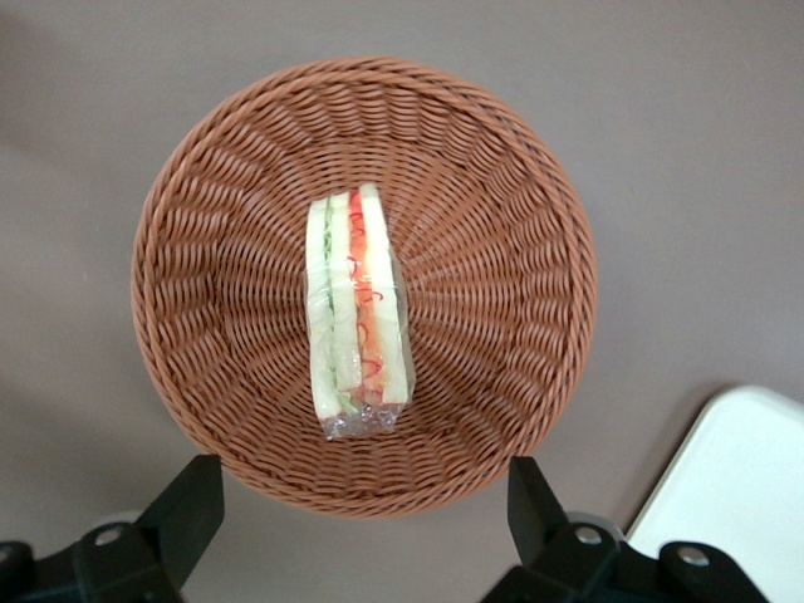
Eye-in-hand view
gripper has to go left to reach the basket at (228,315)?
yes
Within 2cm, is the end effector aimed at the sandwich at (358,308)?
no
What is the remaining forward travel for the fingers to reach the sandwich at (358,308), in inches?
4
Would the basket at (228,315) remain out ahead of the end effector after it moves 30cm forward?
no
